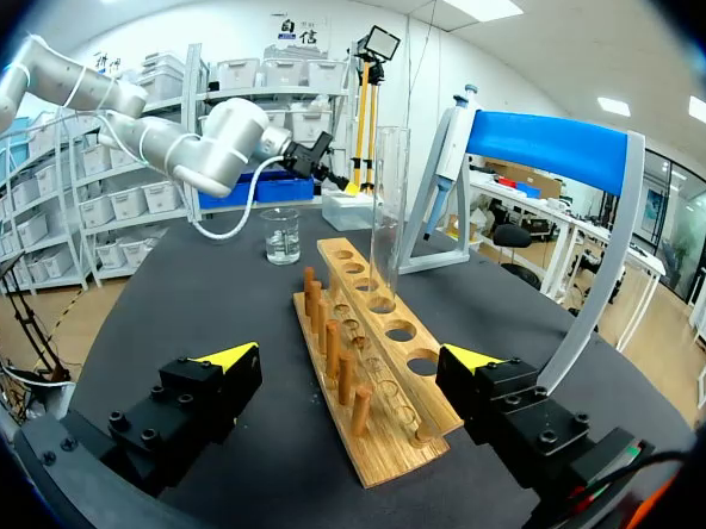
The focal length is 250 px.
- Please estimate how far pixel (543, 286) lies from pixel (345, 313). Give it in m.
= 1.74
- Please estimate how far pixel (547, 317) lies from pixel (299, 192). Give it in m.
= 1.68
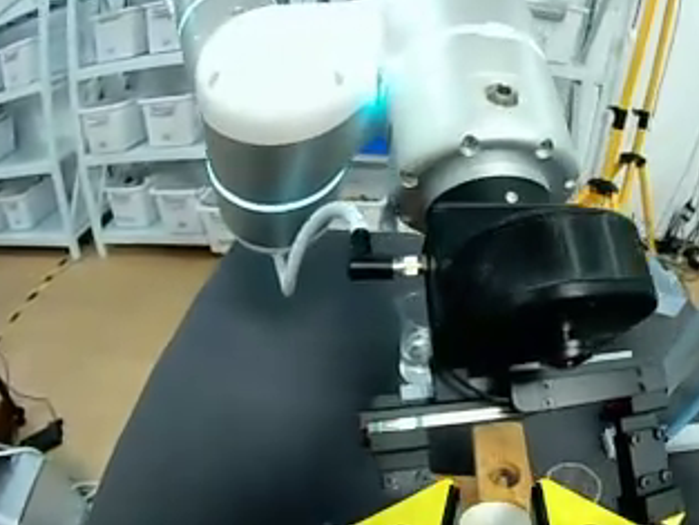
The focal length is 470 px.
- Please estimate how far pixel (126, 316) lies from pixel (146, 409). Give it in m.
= 1.64
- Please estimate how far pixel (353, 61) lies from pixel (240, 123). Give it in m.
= 0.07
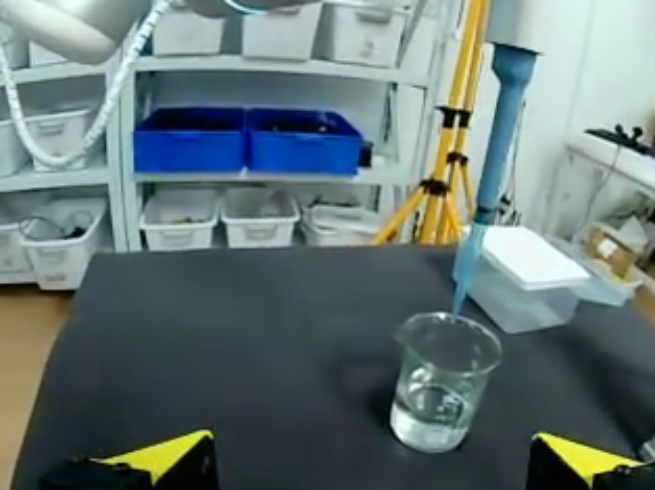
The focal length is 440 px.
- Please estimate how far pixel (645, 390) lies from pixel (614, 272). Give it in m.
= 1.85
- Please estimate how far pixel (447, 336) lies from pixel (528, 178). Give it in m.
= 2.59
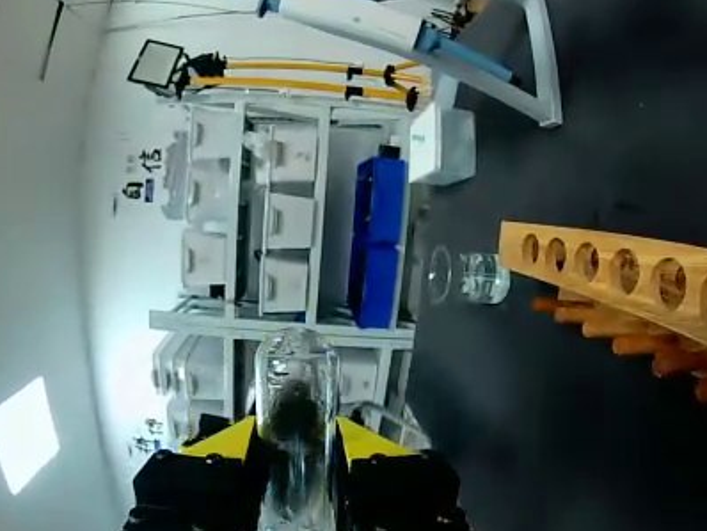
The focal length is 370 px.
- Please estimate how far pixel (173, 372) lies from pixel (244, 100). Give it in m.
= 1.49
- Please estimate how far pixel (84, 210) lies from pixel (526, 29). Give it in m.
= 2.77
